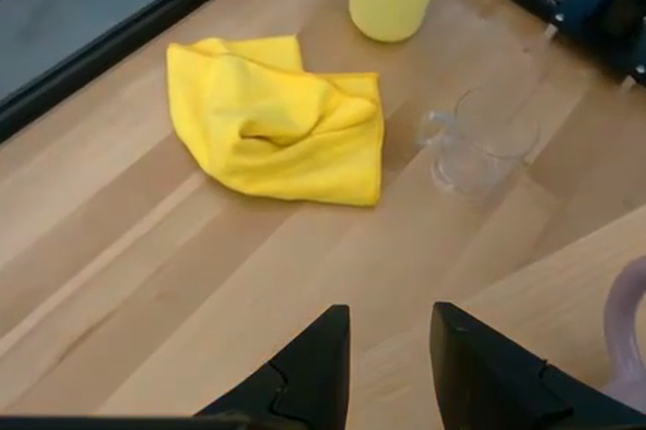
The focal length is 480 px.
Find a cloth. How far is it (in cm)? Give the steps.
Pixel: (276, 124)
Edges: (172, 121), (382, 121)
Span in pixels = 382 - 172 = 210 px
Physical span ≈ 20.1 cm
Depth = focal length × physical span / span in pixels = 480 × 20.1 / 210 = 45.9 cm
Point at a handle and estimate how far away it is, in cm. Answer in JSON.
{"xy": [439, 119], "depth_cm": 49.4}
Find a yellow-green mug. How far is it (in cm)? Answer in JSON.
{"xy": [404, 8], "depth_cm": 48.9}
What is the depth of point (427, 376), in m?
0.244
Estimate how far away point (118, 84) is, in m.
0.466
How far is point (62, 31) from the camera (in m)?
1.552
